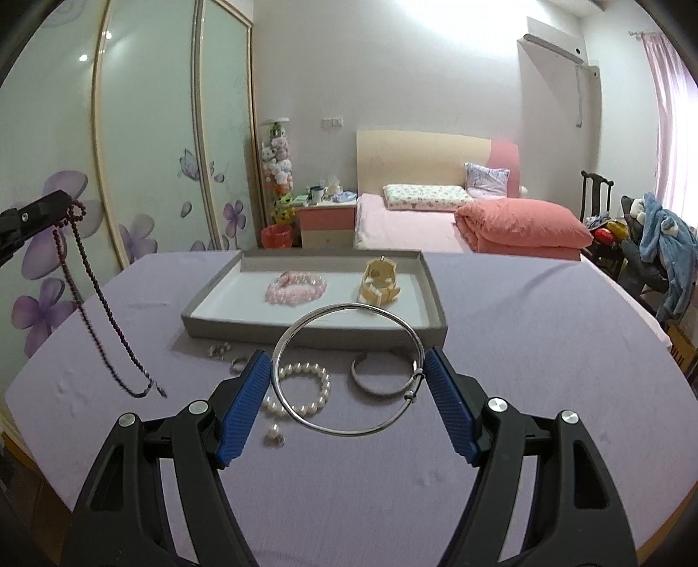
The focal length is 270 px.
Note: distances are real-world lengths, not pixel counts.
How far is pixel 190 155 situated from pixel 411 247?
136.3 centimetres

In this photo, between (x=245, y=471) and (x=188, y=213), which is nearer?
(x=245, y=471)

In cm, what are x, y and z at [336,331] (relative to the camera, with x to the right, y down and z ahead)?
(-1.3, 5.0, 27.9)

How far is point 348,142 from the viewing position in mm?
2055

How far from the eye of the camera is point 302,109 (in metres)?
1.922

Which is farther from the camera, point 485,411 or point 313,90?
point 313,90

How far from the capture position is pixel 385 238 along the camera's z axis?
1402 mm

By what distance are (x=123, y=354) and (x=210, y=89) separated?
5.841ft

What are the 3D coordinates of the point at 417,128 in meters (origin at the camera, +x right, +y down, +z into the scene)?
(0.579, -1.306, 1.948)

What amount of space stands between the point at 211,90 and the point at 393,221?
1.527m

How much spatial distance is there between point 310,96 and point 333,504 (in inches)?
97.22

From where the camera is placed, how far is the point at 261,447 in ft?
0.631

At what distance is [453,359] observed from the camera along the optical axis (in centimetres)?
27.6

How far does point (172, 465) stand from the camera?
0.526 feet

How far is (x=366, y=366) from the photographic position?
0.906ft

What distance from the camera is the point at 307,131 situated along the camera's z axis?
202.0 cm

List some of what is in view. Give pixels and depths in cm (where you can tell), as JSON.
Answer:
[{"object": "bangle", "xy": [349, 366]}, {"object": "pearl bracelet", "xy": [305, 387]}, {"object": "garnet strand", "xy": [94, 331]}, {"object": "tray", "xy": [436, 314], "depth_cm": 32.0}, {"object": "bench", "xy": [545, 349], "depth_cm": 26.9}]

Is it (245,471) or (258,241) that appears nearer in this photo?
(245,471)
